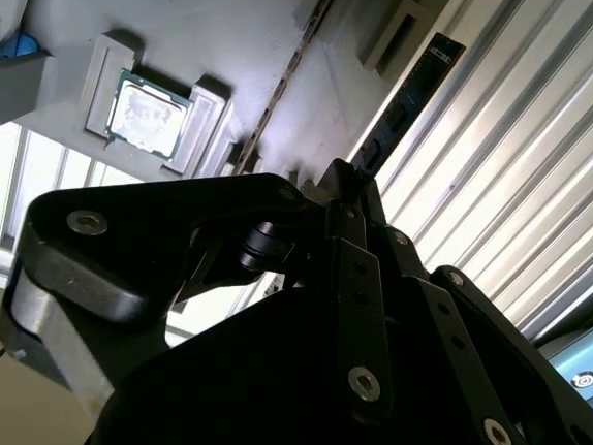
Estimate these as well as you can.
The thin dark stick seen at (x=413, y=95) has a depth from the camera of 13.5 centimeters.
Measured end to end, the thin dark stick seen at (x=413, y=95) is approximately 5.4 centimeters.
